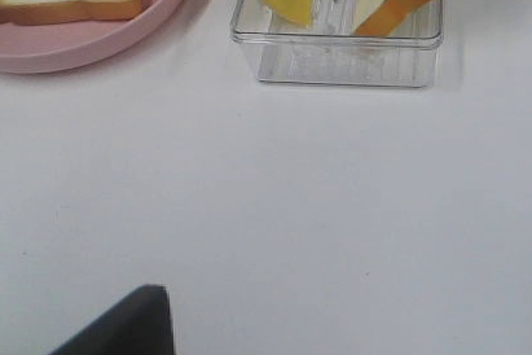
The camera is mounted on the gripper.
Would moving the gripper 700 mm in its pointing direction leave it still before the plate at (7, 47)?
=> no
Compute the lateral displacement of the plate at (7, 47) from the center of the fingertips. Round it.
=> My estimate is 24 cm left.
